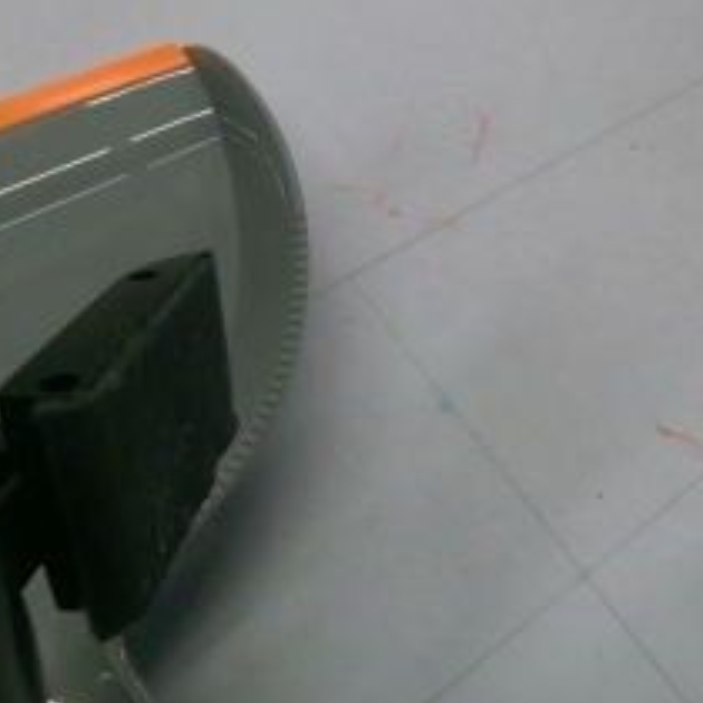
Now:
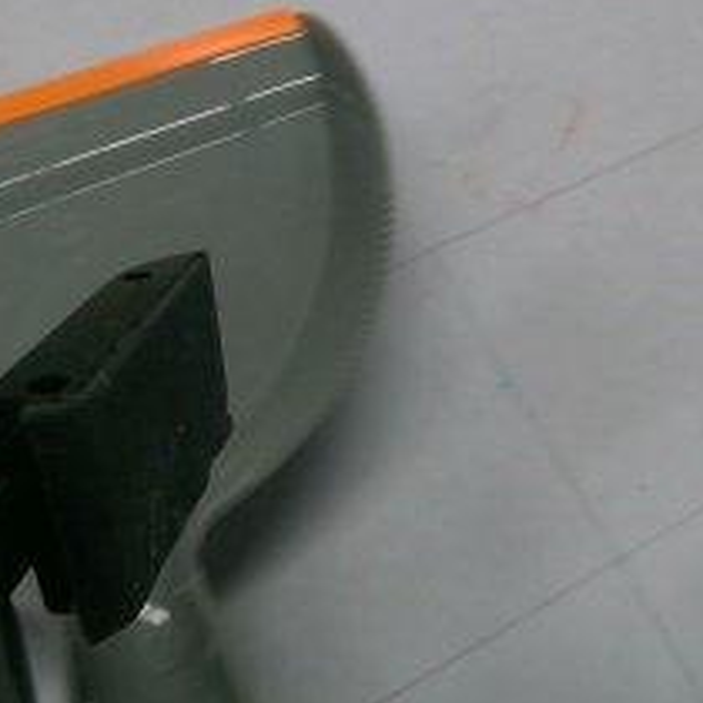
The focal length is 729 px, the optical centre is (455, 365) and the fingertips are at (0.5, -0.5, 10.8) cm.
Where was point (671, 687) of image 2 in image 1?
out of view
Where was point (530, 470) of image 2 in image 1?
[481, 492]
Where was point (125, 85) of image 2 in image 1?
out of view
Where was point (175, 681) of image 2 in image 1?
out of view
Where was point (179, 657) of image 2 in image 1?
out of view
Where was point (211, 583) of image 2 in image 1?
[139, 670]
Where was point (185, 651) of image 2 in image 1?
out of view
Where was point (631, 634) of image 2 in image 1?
[607, 652]
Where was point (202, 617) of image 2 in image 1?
[136, 700]
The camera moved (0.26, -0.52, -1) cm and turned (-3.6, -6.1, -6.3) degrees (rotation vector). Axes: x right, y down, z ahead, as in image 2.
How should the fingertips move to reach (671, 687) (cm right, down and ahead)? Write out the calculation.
Match in image 1: out of view, so can't triangulate
Estimated depth ≈ 15.5 cm
Right of the camera = (x − centre x) × depth / focal length = (671 − 455) × 15.5 / 729 = 4.6 cm
Down from the camera = (y − centre y) × depth / focal length = (687 − 365) × 15.5 / 729 = 6.8 cm
Offset = (right, down, depth) − fingertips = (4.6, 6.8, 15.5) − (0.5, -0.5, 10.8) = (4.1, 7.3, 4.7) cm
Between the fingers? no
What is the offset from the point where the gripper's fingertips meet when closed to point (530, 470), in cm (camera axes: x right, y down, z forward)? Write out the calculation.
Match in image 1: (481, 492)
Lens distortion: small
With the camera's turn undone = (481, 492) rotated by (3.6, 6.1, 6.3) degrees = (547, 453)
Disparity in x = 547 − 530 = 17 px
Pixels from centre = 547 − 455 = 92 px
Depth = (focal length × move right − pixels from centre × move ahead) / disparity = (729 × 0.26 − 92 × (-1)) / 17 = (189.54 − (-92)) / 17 = 281.54 / 17 = 16.6 cm
Right of the camera = (x − centre x) × depth / focal length = (530 − 455) × 16.6 / 729 = 1.7 cm
Down from the camera = (y − centre y) × depth / focal length = (470 − 365) × 16.6 / 729 = 2.4 cm
Offset = (right, down, depth) − fingertips = (1.7, 2.4, 16.6) − (0.5, -0.5, 10.8) = (1.2, 2.9, 5.8) cm
Between the fingers? no
